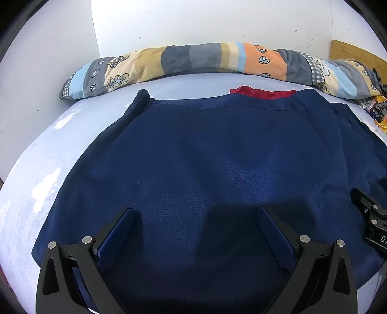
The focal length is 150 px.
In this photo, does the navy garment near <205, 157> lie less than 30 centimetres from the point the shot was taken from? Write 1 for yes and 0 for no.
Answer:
1
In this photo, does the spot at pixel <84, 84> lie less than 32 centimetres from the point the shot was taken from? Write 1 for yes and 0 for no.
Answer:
0
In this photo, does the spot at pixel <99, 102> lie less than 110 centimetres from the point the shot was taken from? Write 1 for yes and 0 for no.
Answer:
1
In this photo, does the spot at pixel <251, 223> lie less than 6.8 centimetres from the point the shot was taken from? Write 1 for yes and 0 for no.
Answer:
0
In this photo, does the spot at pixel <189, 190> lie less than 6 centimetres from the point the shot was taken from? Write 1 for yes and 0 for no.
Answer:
0
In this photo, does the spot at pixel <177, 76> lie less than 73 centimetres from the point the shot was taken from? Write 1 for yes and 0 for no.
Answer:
1
